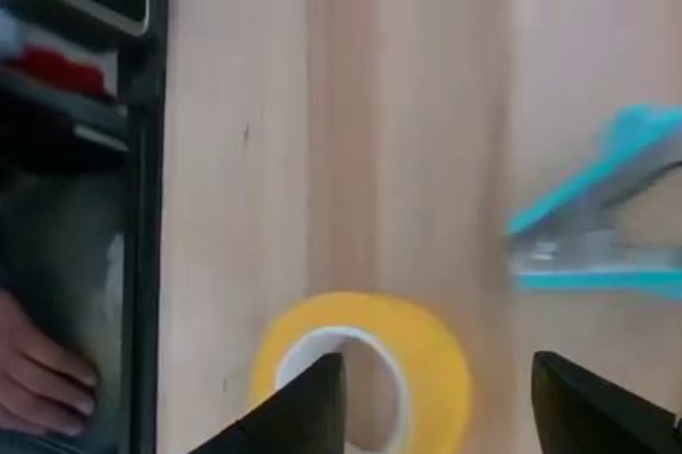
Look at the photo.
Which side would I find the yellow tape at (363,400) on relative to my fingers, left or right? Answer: left
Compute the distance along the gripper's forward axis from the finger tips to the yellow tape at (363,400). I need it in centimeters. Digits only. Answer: 5.1
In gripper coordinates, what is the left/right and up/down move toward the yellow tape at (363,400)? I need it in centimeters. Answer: 2.2 to the left and 3.7 down
